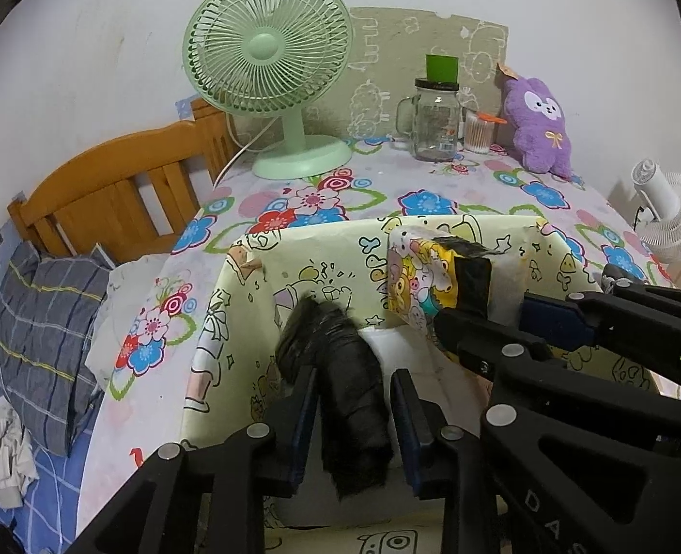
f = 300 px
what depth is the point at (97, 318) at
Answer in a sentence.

The camera sees the point at (97, 318) at a depth of 509 millimeters.

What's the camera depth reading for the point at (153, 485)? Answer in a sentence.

The photo places the point at (153, 485) at a depth of 48 millimeters.

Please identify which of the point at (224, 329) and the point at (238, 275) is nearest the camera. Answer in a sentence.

Between the point at (238, 275) and the point at (224, 329), the nearer to the camera turns out to be the point at (224, 329).

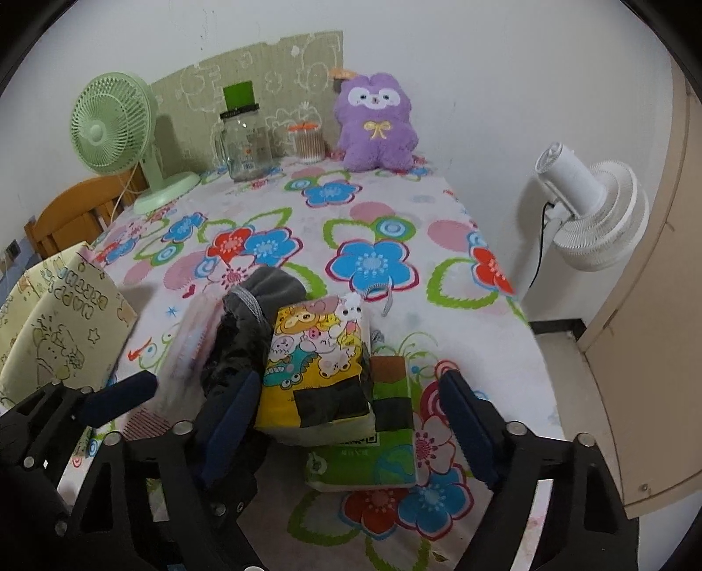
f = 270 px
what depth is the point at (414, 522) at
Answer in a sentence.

The camera sees the point at (414, 522) at a depth of 99 millimeters.

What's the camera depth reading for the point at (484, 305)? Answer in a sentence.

The photo places the point at (484, 305) at a depth of 197 millimeters.

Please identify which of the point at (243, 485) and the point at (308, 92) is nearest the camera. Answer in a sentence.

Between the point at (308, 92) and the point at (243, 485), the nearer to the camera turns out to be the point at (243, 485).

